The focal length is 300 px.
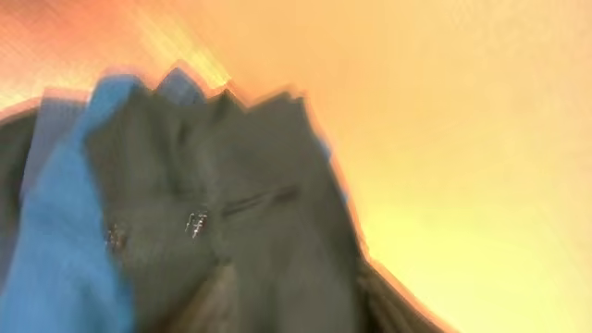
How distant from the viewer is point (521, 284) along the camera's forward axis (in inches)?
16.15

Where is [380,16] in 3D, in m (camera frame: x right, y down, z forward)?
(0.076, -0.138, 0.272)

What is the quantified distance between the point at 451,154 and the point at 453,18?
14.3 cm

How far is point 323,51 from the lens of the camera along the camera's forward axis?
1.059 feet

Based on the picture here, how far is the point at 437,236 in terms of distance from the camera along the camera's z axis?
0.429m

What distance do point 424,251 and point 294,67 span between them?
338mm

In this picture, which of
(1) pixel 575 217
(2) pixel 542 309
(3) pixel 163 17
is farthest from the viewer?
(2) pixel 542 309

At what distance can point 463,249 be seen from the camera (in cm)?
42.0

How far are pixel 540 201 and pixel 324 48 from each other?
11.07 inches

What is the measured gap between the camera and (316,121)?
396mm

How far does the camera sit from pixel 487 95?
271 mm

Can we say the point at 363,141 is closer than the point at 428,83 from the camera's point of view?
No

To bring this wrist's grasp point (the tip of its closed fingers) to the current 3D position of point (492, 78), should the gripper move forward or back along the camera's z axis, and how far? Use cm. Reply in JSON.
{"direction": "forward", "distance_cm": 16.5}

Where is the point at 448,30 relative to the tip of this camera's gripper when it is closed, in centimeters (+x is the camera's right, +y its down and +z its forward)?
(12.9, -15.0, 15.7)

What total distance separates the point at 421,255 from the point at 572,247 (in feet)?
0.617

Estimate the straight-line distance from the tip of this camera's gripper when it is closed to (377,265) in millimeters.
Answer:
493

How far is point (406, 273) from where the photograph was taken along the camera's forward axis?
53.0cm

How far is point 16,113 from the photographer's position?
0.836ft

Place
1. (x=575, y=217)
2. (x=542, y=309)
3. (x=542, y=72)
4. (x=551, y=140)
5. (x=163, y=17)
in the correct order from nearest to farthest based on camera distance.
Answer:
(x=542, y=72)
(x=551, y=140)
(x=575, y=217)
(x=163, y=17)
(x=542, y=309)

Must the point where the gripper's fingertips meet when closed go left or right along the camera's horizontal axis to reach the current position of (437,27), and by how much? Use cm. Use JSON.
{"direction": "right", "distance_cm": 12.1}

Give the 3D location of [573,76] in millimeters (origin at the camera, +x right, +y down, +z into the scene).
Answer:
(215, -71, 232)

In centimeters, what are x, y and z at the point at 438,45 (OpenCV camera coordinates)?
(12.6, -10.8, 26.4)

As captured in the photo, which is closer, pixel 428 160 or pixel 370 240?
pixel 428 160

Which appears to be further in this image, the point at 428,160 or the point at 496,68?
the point at 428,160

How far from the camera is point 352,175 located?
0.430 meters

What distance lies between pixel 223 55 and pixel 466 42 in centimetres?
28.6

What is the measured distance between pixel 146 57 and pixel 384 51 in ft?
0.879
